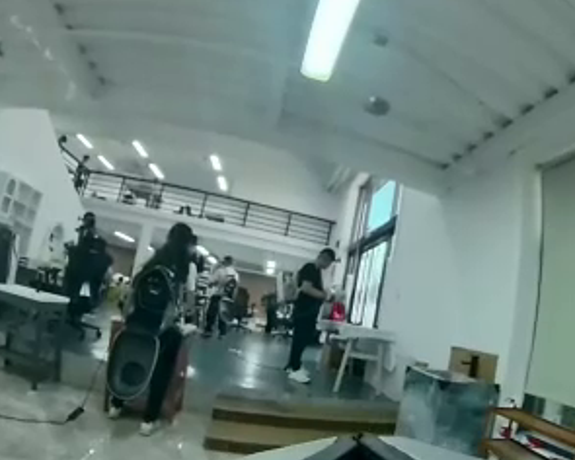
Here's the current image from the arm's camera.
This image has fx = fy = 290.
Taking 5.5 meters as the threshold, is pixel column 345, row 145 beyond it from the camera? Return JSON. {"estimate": false}
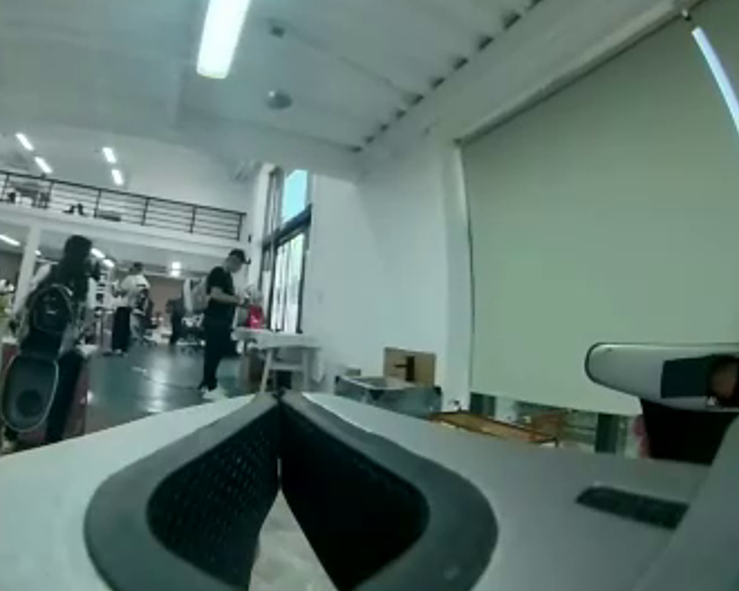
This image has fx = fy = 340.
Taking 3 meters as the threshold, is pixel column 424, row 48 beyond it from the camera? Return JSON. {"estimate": false}
